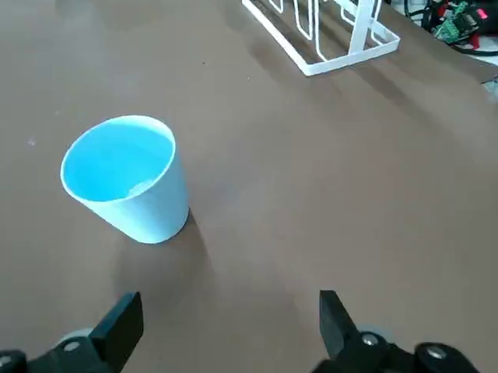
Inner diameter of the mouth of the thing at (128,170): 7 cm
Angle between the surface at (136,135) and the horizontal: 86 deg
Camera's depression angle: 55 deg
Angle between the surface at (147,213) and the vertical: 8 deg
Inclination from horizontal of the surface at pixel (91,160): 84 deg
